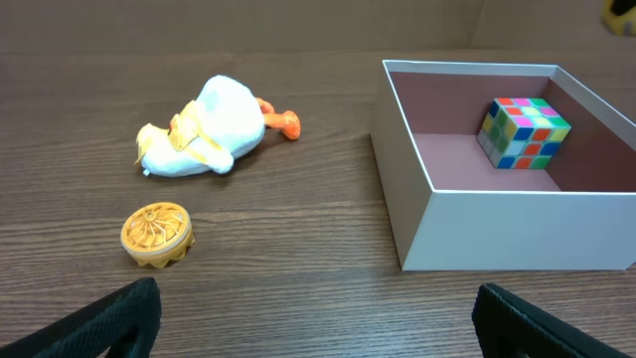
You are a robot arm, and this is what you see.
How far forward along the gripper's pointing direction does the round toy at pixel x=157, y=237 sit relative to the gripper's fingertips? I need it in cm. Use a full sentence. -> The round toy at pixel x=157, y=237 lies ahead of the gripper tips, along the gripper axis, by 13.0 cm.
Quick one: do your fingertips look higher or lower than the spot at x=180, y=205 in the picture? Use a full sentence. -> In the picture, the fingertips appear lower than the spot at x=180, y=205.
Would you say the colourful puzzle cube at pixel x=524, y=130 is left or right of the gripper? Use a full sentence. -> The lateral correction needed for the colourful puzzle cube at pixel x=524, y=130 is to the right.
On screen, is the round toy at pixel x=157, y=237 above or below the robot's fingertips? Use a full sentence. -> The round toy at pixel x=157, y=237 appears above the robot's fingertips in the photo.
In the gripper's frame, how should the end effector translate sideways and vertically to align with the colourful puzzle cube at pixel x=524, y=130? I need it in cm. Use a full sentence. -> In gripper coordinates, pointing the fingers straight at the colourful puzzle cube at pixel x=524, y=130 calls for a shift of 20.4 cm to the right and 2.4 cm down.
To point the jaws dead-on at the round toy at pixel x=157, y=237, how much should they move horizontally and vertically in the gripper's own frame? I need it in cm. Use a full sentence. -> The in-plane displacement from the gripper axis to the round toy at pixel x=157, y=237 amounts to 12.3 cm to the left and 7.4 cm down.
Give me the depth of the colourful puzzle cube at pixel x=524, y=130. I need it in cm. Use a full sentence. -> The estimated depth of the colourful puzzle cube at pixel x=524, y=130 from the camera is 31.9 cm.
